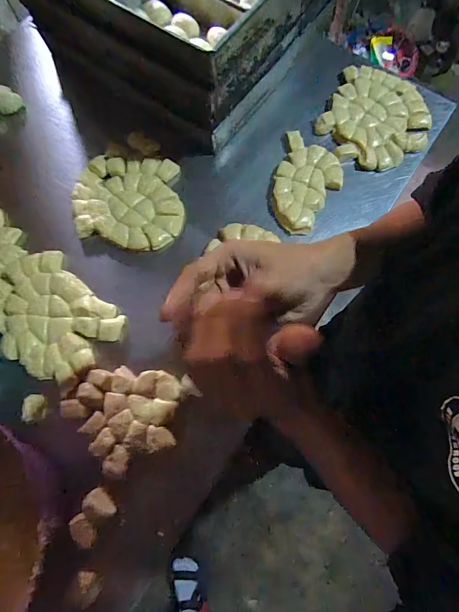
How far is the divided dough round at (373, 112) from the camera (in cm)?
68.6
